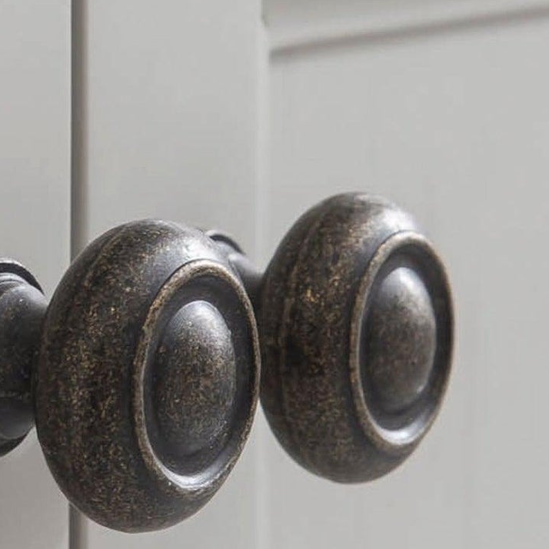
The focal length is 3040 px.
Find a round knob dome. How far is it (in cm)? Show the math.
Location: (144, 376)
Edges: (130, 529), (160, 221)
Size in pixels = sqrt((160 - 130)^2 + (529 - 221)^2) = 309 px
Real size: about 3.3 cm
Distance = focal length * real size / size in pixels = 3040 * 3.3 / 309 = 32.5 cm
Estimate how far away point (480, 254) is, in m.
0.429
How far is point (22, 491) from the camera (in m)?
0.357
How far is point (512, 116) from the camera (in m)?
0.433
